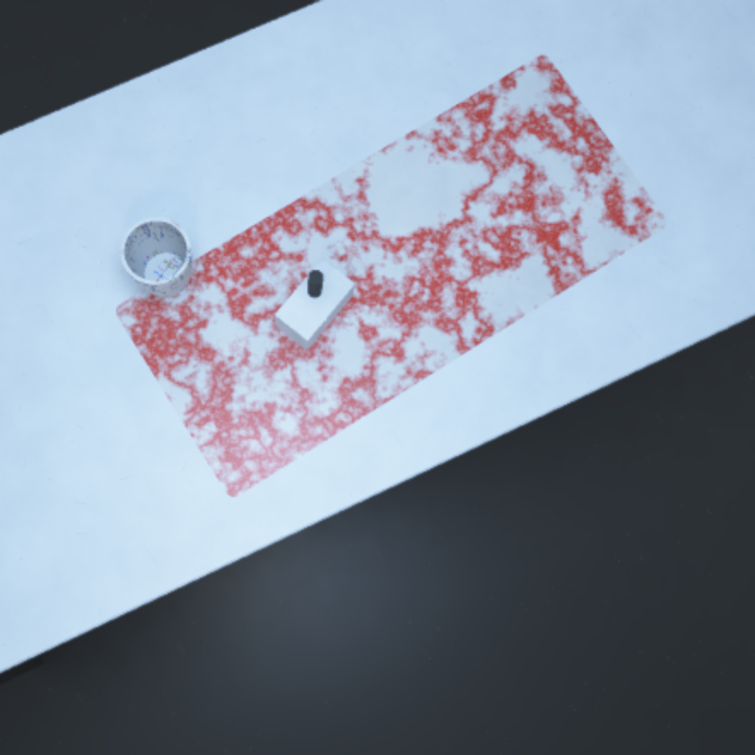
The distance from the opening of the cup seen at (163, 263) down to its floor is 6.7 centimetres.
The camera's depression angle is 77°.
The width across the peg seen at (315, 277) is 1.4 centimetres.
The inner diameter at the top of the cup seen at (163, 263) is 5.9 centimetres.
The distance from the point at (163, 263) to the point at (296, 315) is 15.5 centimetres.
